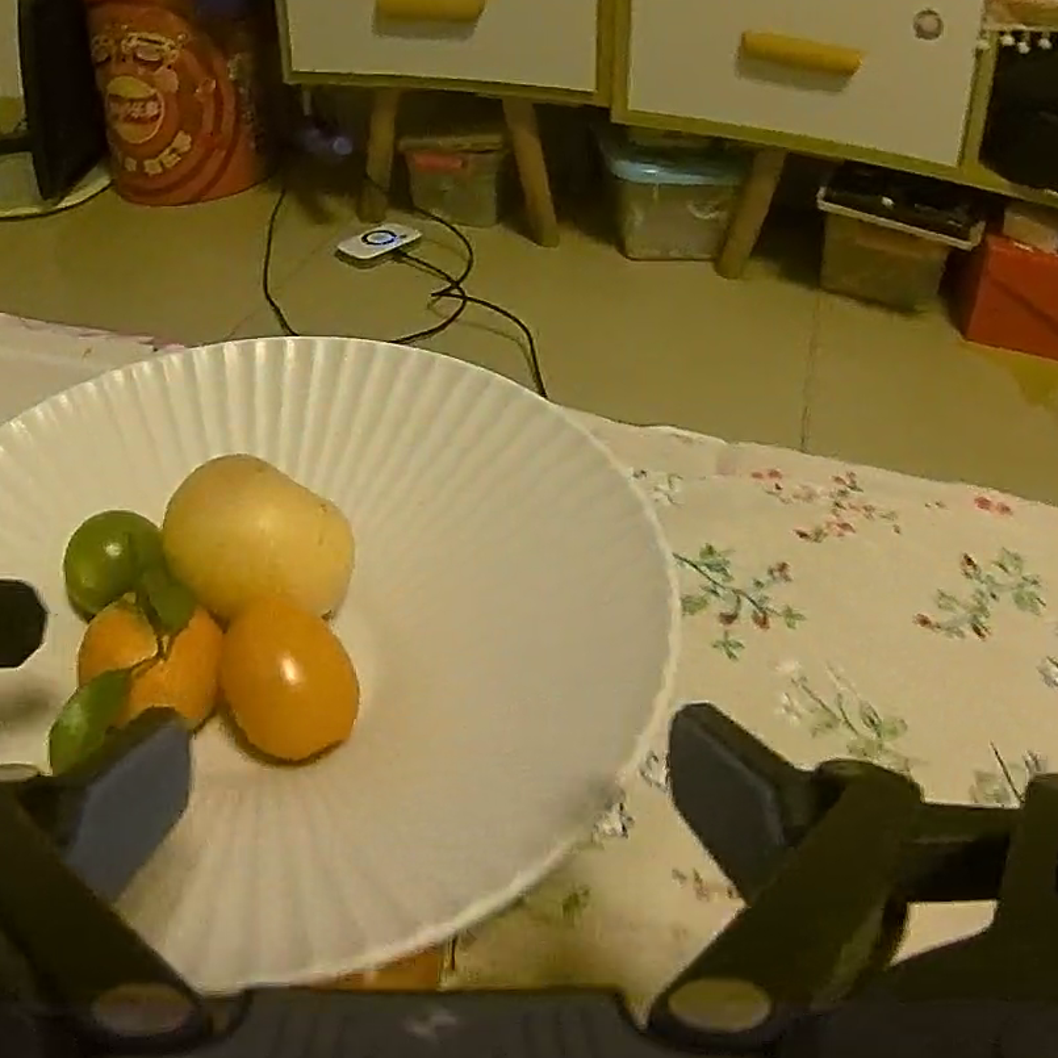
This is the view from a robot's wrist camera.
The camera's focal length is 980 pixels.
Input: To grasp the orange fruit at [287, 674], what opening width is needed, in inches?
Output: 1.3 inches
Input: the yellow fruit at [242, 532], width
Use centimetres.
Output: 5.1 centimetres
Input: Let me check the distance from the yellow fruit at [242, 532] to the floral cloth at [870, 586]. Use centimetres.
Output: 18.5 centimetres
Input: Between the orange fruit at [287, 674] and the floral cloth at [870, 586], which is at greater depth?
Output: the floral cloth
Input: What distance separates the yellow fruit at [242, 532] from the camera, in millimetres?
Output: 240 millimetres
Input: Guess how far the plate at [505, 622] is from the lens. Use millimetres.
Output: 251 millimetres
